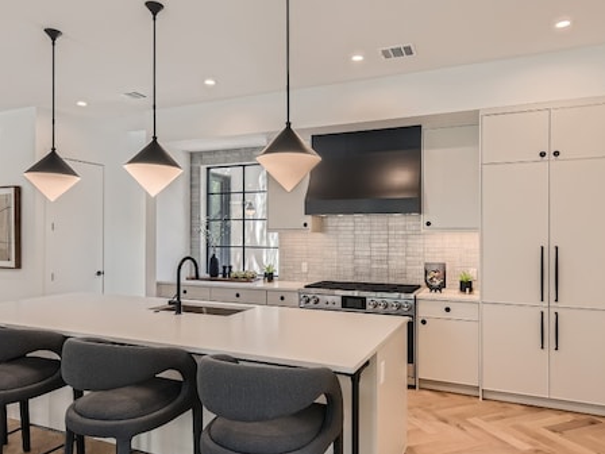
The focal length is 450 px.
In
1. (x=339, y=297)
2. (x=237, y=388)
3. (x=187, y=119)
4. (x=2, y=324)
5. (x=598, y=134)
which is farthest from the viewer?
(x=187, y=119)

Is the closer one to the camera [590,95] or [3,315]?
[3,315]

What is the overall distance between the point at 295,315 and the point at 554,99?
2.68 m

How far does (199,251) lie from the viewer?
614 centimetres

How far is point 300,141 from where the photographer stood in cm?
263

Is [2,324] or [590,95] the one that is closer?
[2,324]

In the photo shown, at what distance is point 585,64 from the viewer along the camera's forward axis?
11.7 feet

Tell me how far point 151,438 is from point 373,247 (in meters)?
2.91

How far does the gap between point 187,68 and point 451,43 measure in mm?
2198

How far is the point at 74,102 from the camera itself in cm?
505

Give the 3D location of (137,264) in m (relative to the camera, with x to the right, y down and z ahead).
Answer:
(-2.27, 0.51, 6.18)

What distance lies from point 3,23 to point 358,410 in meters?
3.46

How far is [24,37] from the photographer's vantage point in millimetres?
3423

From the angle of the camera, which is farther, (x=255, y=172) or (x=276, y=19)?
(x=255, y=172)

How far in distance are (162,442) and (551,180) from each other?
11.2ft

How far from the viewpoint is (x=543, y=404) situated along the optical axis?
3643mm

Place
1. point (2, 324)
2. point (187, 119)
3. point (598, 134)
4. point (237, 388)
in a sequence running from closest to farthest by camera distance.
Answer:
1. point (237, 388)
2. point (2, 324)
3. point (598, 134)
4. point (187, 119)

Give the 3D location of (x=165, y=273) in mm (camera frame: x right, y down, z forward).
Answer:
(-1731, 594, 5698)

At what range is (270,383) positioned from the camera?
1.61 metres

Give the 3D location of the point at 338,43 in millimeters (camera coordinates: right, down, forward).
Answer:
(271, -1381, 3491)

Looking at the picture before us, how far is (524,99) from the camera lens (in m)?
3.73

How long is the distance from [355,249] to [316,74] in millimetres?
1867

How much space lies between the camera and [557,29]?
324 cm
